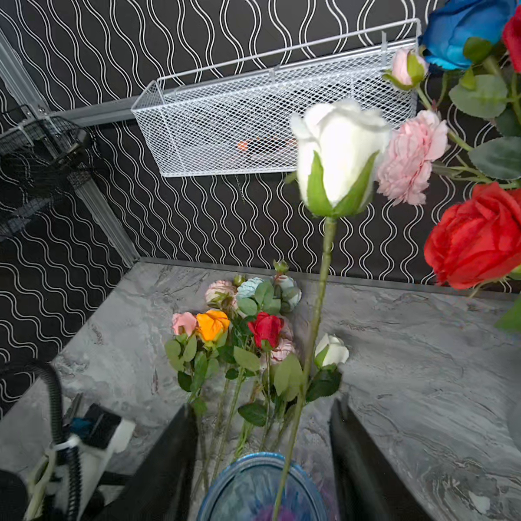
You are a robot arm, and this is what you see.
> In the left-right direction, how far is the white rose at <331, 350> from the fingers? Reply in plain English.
Roughly 0.118m right for the white rose at <331, 350>.
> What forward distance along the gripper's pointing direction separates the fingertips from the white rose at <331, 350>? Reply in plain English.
Still 0.299m.
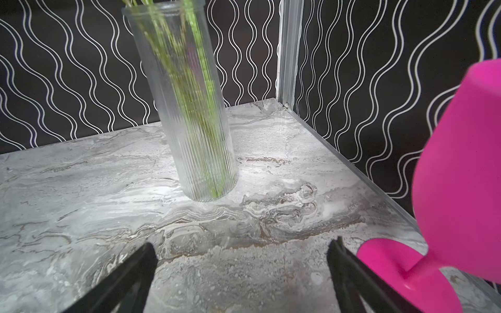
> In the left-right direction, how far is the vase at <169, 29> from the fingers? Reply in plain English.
Roughly 0.054m left for the vase at <169, 29>.
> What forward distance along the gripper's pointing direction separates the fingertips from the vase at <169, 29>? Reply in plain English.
Still 0.101m.
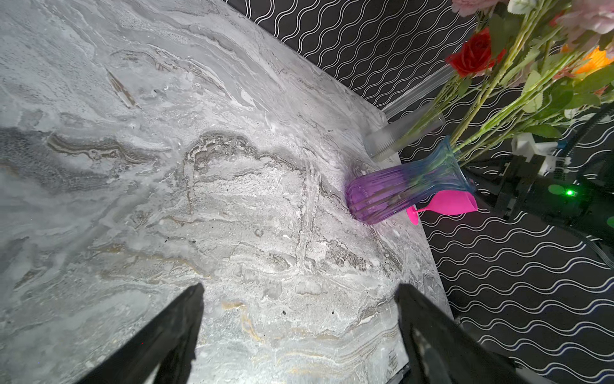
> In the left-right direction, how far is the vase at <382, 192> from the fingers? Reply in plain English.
Roughly 0.170m right for the vase at <382, 192>.
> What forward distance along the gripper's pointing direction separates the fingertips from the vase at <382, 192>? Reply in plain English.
Still 0.319m.
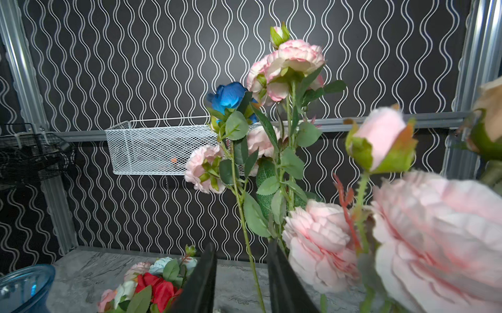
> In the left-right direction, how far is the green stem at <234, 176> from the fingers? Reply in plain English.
Roughly 0.007m left for the green stem at <234, 176>.
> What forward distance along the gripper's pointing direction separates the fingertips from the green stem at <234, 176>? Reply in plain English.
Still 0.120m.
